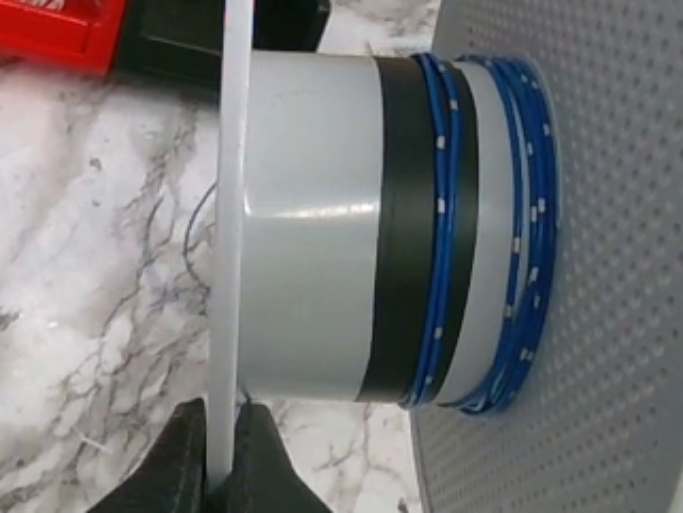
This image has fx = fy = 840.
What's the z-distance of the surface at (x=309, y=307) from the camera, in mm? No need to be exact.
165

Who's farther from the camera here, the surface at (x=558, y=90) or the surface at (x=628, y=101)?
surface at (x=558, y=90)

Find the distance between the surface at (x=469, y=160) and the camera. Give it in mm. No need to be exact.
165

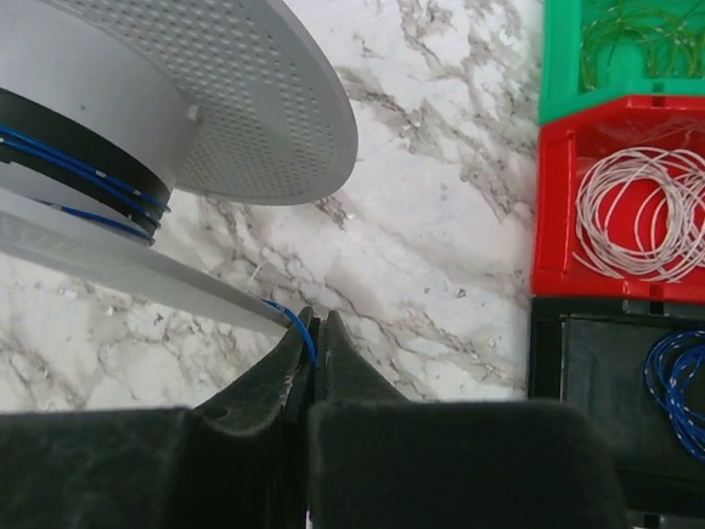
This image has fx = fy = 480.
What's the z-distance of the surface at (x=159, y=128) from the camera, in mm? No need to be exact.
145

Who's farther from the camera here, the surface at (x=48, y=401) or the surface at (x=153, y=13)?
surface at (x=48, y=401)

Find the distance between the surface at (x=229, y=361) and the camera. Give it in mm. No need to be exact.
378

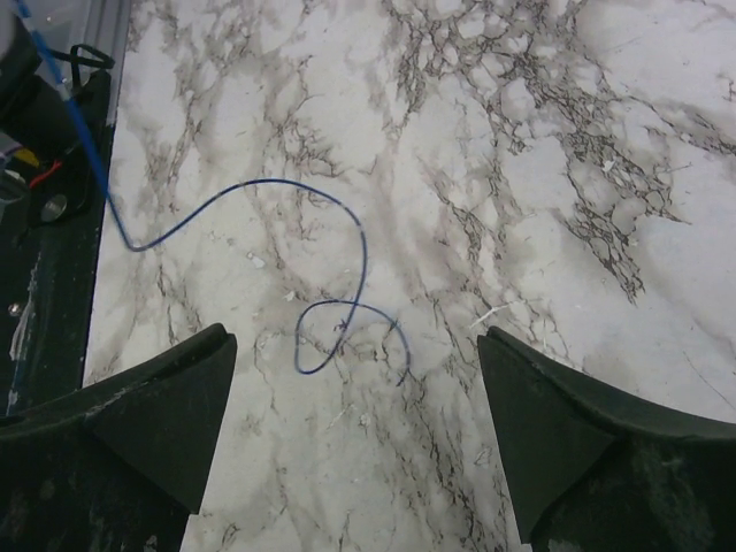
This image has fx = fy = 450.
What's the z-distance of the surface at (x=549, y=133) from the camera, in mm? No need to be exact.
304

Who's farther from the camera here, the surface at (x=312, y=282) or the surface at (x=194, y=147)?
surface at (x=194, y=147)

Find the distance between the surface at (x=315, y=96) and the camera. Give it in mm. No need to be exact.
389

